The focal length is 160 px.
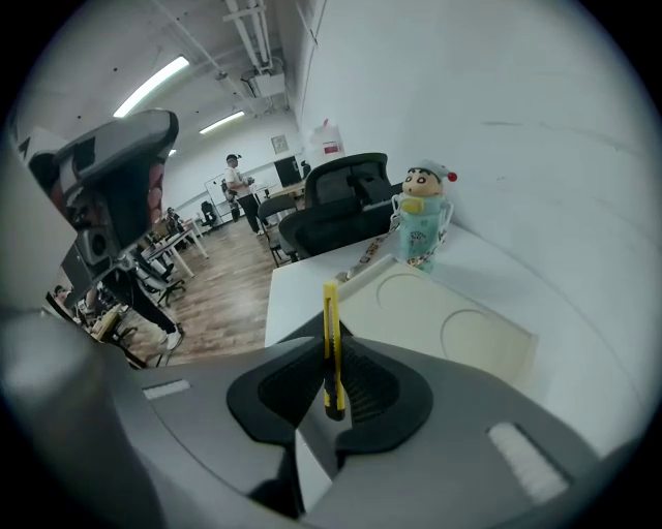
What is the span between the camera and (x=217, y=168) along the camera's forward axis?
196.54 inches

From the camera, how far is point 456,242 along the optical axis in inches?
14.36

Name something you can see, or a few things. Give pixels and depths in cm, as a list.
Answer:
- yellow utility knife [329, 309]: 11.8 cm
- cartoon figurine [422, 223]: 23.3 cm
- box [444, 320]: 15.7 cm

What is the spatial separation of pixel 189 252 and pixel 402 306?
21.639 ft

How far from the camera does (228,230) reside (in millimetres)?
4974

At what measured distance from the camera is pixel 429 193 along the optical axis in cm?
21.0

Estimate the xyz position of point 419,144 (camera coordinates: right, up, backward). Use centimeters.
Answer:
(31.6, 42.6, -44.9)

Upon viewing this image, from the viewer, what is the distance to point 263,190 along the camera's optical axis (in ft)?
17.521

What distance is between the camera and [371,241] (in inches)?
18.60

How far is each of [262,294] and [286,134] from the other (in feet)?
20.718

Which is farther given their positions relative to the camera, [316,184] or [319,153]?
[319,153]

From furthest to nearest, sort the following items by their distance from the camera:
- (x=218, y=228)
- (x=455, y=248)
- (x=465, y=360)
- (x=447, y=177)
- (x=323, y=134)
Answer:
1. (x=218, y=228)
2. (x=323, y=134)
3. (x=455, y=248)
4. (x=447, y=177)
5. (x=465, y=360)

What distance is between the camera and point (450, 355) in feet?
0.411

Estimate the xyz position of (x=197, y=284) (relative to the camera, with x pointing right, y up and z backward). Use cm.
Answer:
(-267.4, -46.9, -251.1)

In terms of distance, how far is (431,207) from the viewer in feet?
0.704

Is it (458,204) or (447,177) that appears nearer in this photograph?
(447,177)

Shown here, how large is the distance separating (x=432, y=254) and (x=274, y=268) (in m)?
2.289

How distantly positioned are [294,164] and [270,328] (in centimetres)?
341.4
